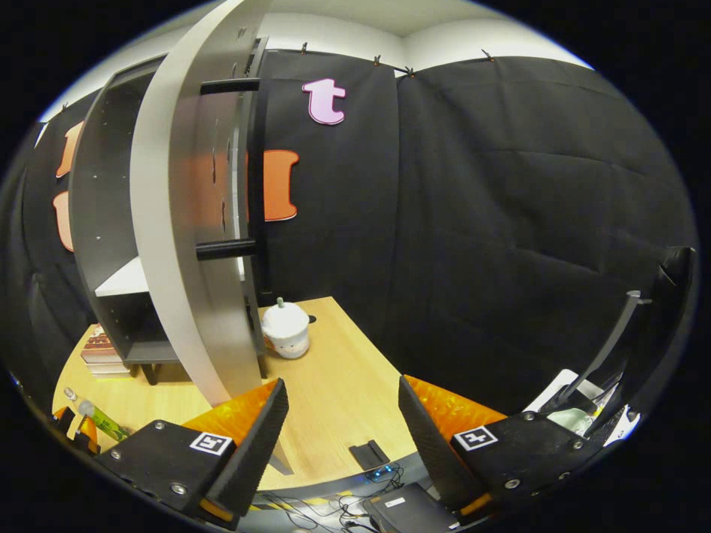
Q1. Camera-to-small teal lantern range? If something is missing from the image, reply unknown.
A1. unknown

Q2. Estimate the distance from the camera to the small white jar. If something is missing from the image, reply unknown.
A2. 59.6 centimeters

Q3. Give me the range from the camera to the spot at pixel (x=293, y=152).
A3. 84.7 centimeters

